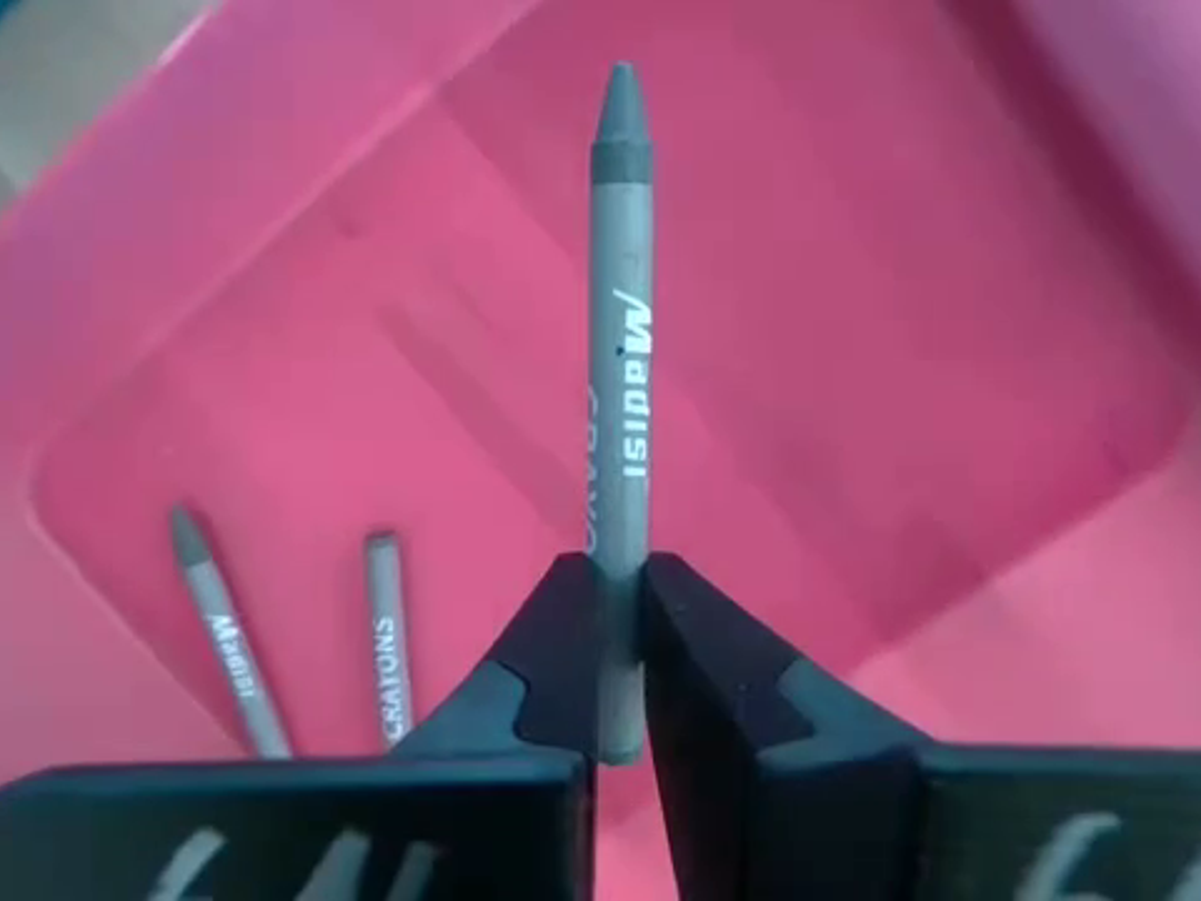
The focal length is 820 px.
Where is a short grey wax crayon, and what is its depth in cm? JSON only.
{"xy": [619, 153], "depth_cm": 9.5}
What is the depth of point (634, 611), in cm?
9.7
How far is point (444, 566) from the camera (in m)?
0.201
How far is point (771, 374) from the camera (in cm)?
18.7
